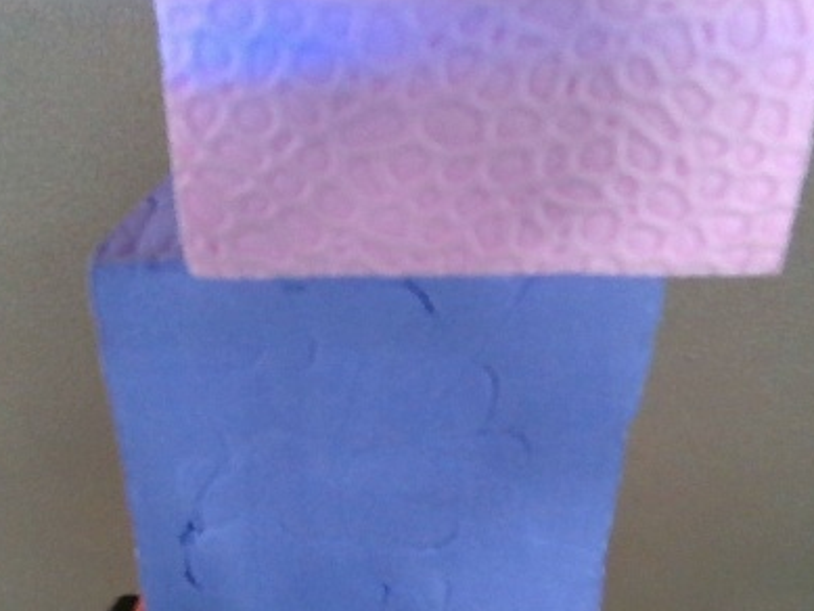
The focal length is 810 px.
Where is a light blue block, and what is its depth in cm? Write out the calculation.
Position in the image: (371, 467)
Edges: (115, 408), (613, 498)
Size in pixels = sqrt((613 - 115)^2 + (498 - 408)^2) = 506 px
Real size: about 6.4 cm
Depth = focal length * real size / size in pixels = 810 * 6.4 / 506 = 10.2 cm
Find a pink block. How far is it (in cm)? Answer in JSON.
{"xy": [450, 55], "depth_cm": 7.1}
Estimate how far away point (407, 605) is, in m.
0.11
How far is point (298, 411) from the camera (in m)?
0.10
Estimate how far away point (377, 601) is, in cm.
11.3
